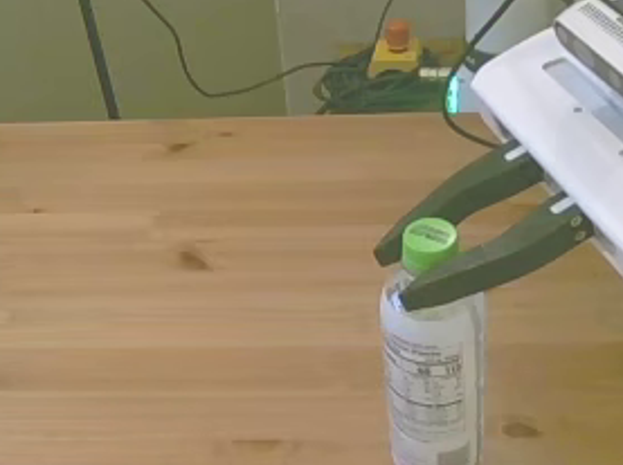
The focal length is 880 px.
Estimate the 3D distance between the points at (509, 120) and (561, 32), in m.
0.068
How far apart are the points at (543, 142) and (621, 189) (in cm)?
5.8
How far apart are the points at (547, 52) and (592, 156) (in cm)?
9.4
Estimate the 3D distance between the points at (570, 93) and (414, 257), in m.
0.128
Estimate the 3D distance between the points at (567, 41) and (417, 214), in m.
0.140
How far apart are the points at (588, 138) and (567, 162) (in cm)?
1.9
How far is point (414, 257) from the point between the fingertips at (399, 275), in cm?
2.1
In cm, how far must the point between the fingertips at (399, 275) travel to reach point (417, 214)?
3.6
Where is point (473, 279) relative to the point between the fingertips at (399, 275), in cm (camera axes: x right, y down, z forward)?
3.8, 0.0, -1.8
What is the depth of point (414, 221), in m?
0.481
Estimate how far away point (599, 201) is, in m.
0.432
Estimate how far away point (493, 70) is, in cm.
53.2
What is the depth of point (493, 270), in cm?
45.4
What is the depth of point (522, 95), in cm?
50.8
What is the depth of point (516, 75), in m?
0.523
